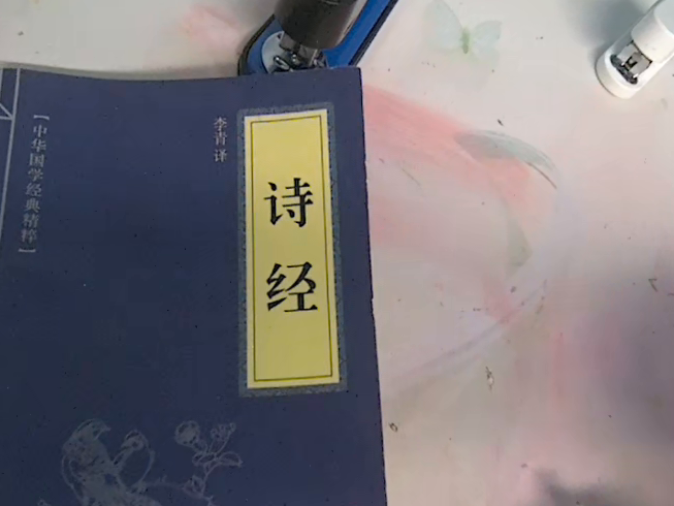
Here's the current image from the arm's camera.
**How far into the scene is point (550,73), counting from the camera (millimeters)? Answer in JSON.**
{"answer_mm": 347}

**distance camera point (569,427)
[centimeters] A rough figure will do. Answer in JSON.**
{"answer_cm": 27}

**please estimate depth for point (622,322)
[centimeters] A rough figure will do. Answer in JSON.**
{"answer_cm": 30}

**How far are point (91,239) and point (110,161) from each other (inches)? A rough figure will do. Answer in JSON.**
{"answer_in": 1}

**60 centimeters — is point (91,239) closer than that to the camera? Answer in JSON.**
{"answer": true}

